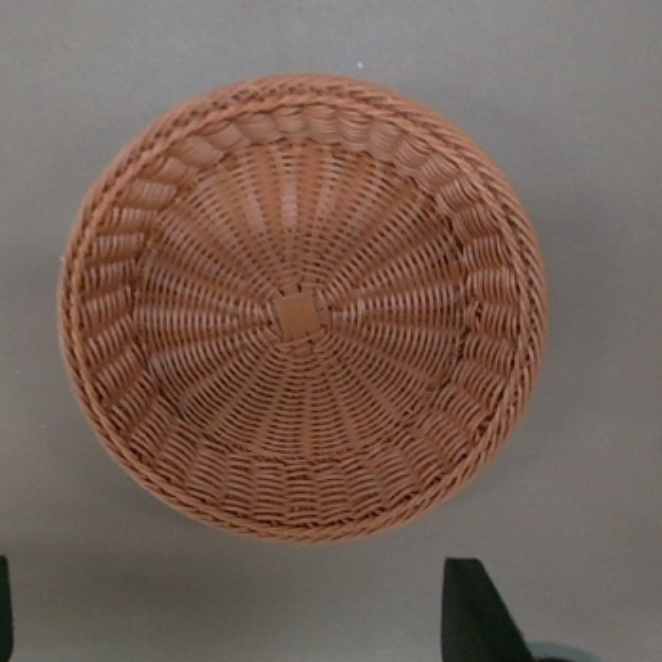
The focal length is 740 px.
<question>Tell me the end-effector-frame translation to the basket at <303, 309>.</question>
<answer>2.5 cm right; 1.5 cm up; 32.4 cm forward</answer>
